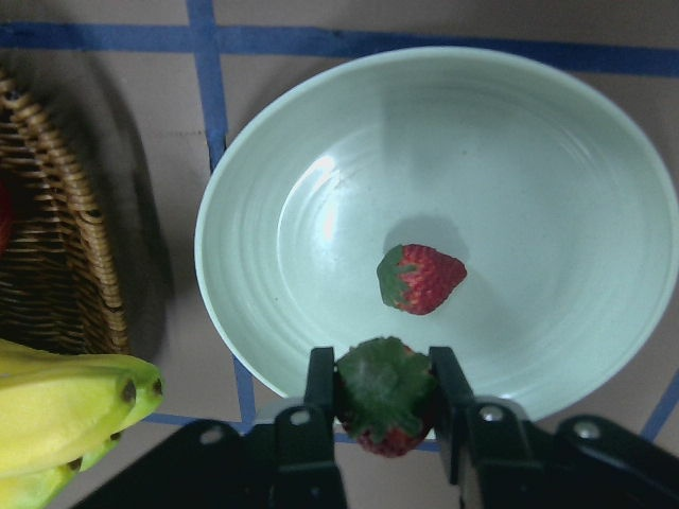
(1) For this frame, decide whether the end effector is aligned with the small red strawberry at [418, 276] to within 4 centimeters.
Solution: yes
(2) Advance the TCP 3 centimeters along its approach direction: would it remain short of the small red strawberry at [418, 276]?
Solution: yes
